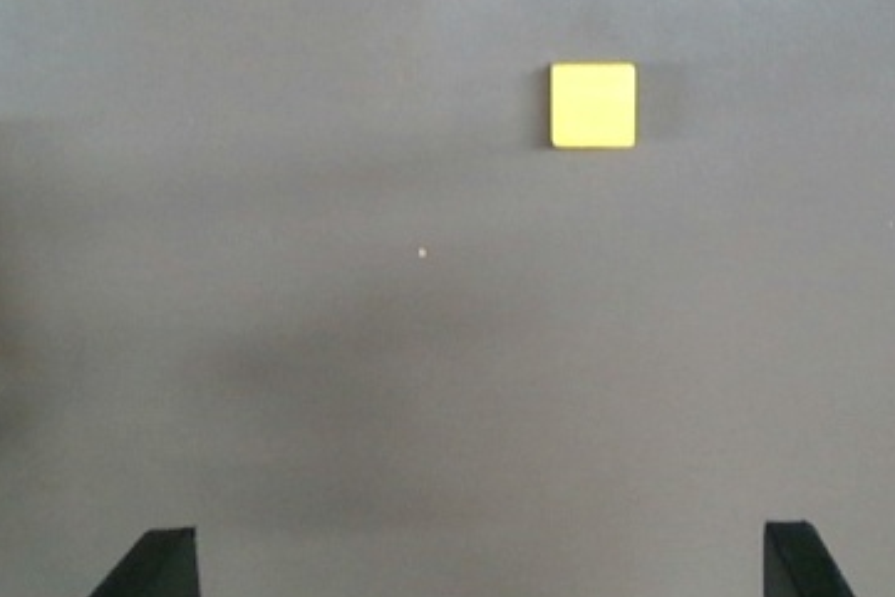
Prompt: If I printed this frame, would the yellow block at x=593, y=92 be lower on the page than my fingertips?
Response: no

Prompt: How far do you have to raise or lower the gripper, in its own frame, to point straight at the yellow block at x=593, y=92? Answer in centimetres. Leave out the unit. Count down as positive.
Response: -7.2

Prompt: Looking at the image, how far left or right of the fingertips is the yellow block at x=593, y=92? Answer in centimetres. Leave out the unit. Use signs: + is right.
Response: 4.3

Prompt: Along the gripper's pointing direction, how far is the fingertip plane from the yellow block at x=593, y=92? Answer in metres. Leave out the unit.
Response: 0.421

